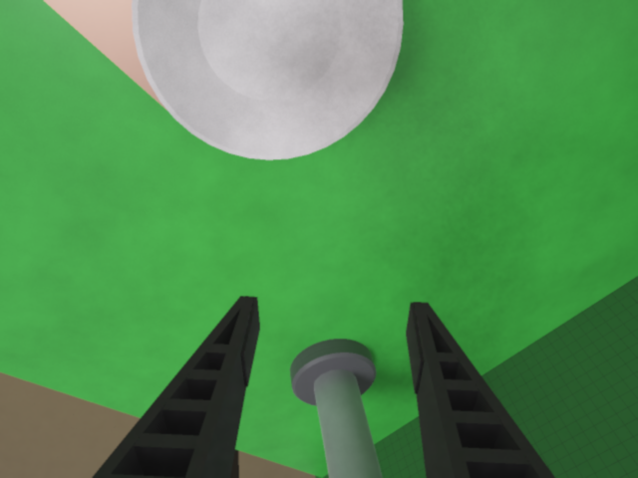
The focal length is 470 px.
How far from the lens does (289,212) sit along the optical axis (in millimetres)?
373

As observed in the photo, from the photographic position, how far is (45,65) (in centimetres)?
27.9

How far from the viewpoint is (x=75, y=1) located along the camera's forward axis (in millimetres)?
261

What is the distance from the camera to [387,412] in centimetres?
58.0

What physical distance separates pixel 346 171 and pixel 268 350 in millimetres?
210

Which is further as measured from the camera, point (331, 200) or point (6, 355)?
point (6, 355)

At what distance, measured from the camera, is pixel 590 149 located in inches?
15.16

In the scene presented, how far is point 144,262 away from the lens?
1.244 feet

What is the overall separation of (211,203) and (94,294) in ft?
0.44

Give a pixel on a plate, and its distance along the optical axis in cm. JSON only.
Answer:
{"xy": [268, 68], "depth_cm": 29.7}

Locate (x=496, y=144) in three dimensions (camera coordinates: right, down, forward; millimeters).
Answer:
(140, -74, 367)

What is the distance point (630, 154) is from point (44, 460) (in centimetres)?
184.8

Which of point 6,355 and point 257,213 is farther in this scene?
point 6,355

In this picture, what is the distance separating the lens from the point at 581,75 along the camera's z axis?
0.34 meters

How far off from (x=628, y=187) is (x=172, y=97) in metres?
0.39

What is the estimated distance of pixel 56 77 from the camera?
0.28 meters

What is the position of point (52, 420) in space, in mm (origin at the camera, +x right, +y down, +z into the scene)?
(-823, 562, 1443)
